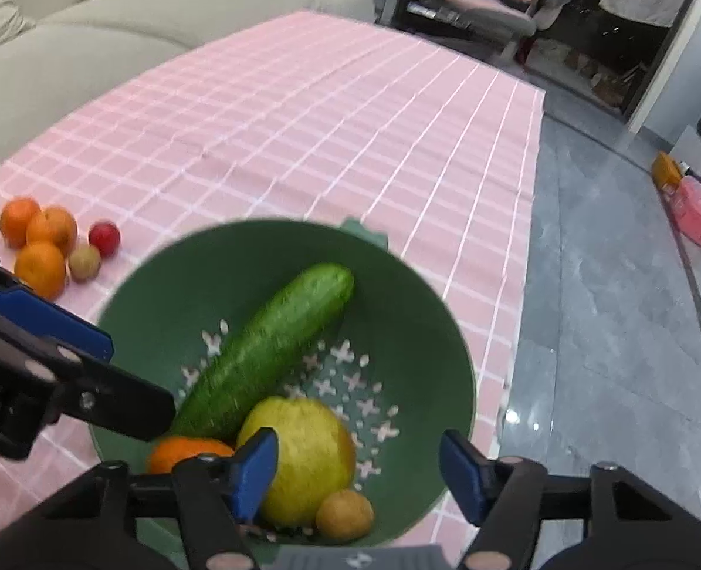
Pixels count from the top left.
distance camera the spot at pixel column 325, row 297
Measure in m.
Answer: approx. 0.249 m
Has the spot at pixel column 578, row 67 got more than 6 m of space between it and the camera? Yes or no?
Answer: no
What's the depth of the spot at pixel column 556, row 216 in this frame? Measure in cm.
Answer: approx. 127.9 cm
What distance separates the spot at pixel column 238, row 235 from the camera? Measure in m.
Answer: approx. 0.257 m
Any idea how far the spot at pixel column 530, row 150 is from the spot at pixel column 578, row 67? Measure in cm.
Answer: approx. 335.7 cm
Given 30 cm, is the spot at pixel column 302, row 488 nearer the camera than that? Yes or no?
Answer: yes
